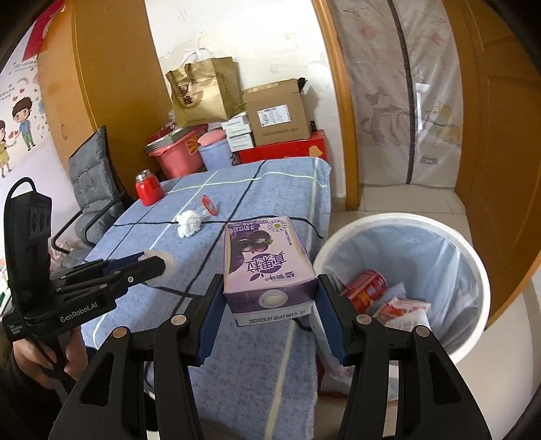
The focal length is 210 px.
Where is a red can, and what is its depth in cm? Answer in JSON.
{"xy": [149, 188], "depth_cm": 55.6}
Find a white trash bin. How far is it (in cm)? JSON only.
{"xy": [416, 251], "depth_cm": 26.9}
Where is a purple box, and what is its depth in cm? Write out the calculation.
Location: (269, 275)
Edges: (224, 276), (310, 263)
Size in the image = √((310 − 224)² + (276 − 263)²) = 87 px
Actual size ≈ 5.0 cm
Distance from the camera = focal length × actual size ÷ size in the image = 210 × 5.0 ÷ 87 = 12.1 cm
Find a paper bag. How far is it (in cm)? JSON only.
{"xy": [205, 90], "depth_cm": 71.6}
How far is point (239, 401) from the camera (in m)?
0.144
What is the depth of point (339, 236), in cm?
27.9
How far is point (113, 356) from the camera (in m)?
0.049
